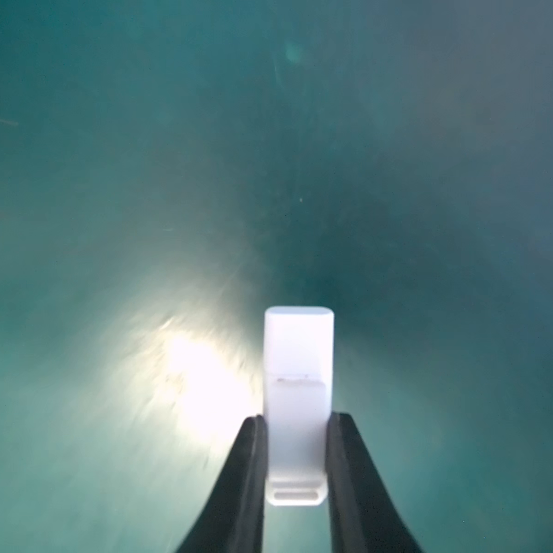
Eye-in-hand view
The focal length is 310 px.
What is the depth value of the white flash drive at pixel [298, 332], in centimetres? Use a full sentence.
The white flash drive at pixel [298, 332] appears at a camera distance of 8.0 centimetres.
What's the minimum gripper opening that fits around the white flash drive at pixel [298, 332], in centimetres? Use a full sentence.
The width of the white flash drive at pixel [298, 332] is 1.8 centimetres.
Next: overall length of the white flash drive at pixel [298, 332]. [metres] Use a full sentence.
Judging from the image, the white flash drive at pixel [298, 332] is about 0.050 metres long.
